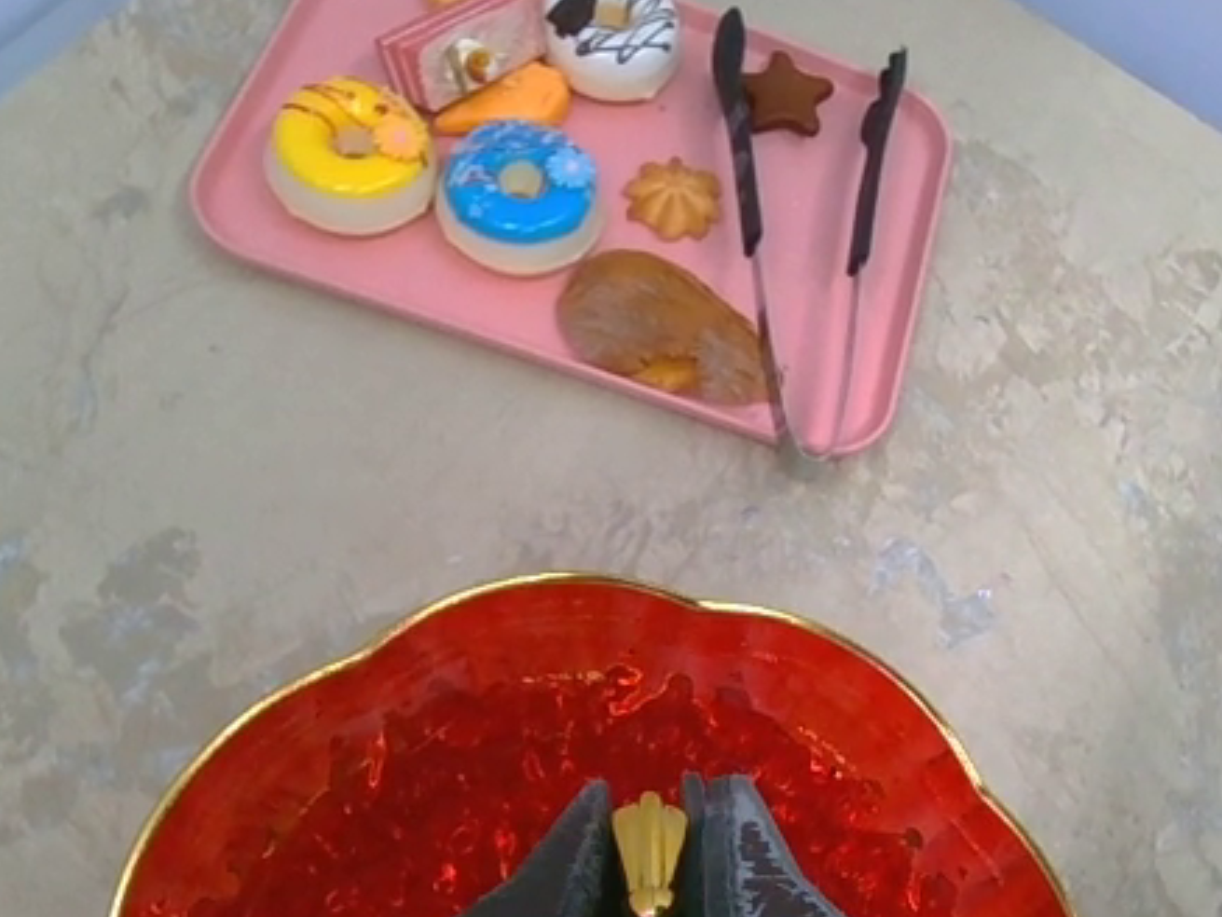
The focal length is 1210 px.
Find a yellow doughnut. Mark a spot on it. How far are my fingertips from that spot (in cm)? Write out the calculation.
Where the fingertips would meet: at (673, 805), depth ≈ 14.8 cm
Yellow doughnut: at (350, 169), depth ≈ 48.3 cm
Forward = object depth - fingertip depth = 48.3 - 14.8 = 33.5 cm
Right of the fingertips ≈ -14.8 cm
Down from the fingertips ≈ -20.0 cm
Total distance = √(forward² + right² + down²) = √(33.5² + (-14.8)² + (-20.0)²) = 41.7 cm
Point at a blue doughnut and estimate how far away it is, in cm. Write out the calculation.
Pixel: (515, 219)
Opposite edges: (443, 181), (594, 181)
Apparent span = 594 - 443 = 151 px
Real span ≈ 6.2 cm
Depth = focal length · real span / apparent span = 1210 · 6.2 / 151 = 49.7 cm
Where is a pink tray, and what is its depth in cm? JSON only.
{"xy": [392, 269], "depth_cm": 50.1}
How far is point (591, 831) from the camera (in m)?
0.119
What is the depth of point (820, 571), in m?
0.501
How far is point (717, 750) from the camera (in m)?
0.200
